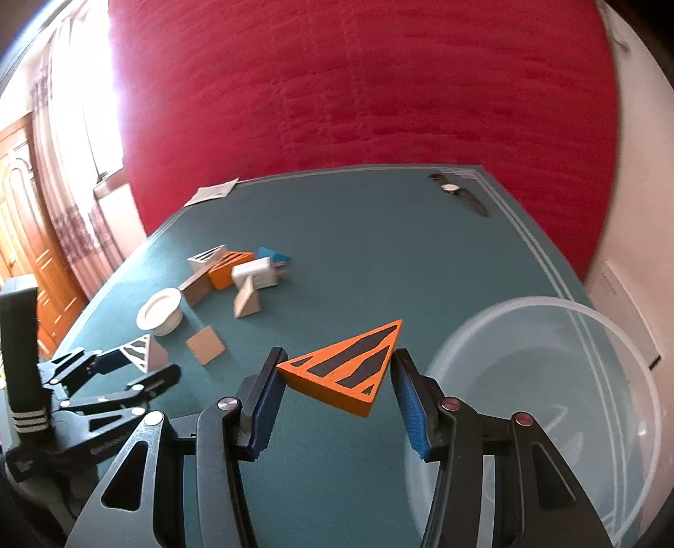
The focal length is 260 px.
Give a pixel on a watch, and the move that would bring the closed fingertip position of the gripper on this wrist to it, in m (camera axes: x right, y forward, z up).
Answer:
[458,193], offset (0.215, 0.280, 0.203)

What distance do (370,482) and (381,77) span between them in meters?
0.680

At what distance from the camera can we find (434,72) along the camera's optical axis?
1.334 feet

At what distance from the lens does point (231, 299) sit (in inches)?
11.08

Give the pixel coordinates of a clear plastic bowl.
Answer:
[548, 379]

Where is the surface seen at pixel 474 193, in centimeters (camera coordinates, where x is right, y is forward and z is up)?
(25.0, 40.7, 17.1)

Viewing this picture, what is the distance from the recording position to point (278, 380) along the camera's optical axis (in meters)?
0.101

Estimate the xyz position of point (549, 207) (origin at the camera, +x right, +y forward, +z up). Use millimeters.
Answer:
(589, 523, 222)

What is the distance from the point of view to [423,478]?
0.099 m

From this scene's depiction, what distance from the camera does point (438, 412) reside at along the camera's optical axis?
0.075 m

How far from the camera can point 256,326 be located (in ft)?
0.804

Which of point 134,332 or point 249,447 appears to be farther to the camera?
point 134,332

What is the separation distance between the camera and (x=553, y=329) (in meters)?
0.167

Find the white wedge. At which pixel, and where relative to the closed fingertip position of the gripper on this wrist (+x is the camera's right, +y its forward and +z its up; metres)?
(143, 353), offset (-0.159, 0.034, -0.017)

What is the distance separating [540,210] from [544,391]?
633 millimetres

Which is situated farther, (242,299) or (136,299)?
(136,299)

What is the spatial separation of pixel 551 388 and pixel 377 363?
0.551ft

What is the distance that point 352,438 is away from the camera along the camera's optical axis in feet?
0.507

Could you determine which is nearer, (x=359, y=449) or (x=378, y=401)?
(x=359, y=449)

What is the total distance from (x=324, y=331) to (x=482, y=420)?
17.0 cm
